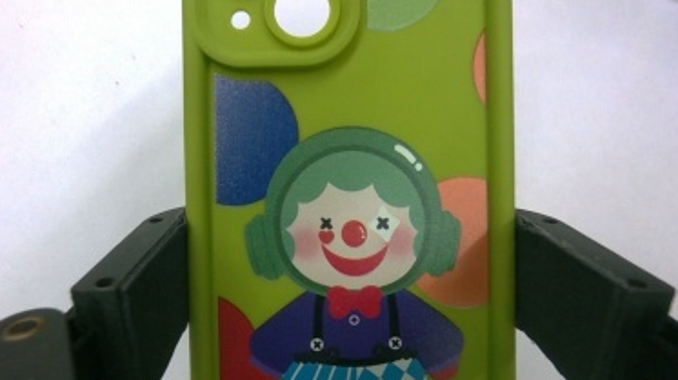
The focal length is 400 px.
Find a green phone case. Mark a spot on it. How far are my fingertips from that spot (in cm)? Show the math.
Where the fingertips would meet: at (348, 228), depth ≈ 11.4 cm
Green phone case: at (349, 206), depth ≈ 8.2 cm
Ahead = object depth − fingertip depth = 8.2 − 11.4 = -3.2 cm
Right of the fingertips ≈ -0.2 cm
Down from the fingertips ≈ -0.7 cm
Distance = √(ahead² + right² + down²) = √((-3.2)² + (-0.2)² + (-0.7)²) = 3.3 cm
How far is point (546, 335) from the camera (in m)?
0.075
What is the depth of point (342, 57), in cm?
8.1
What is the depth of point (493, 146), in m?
0.082
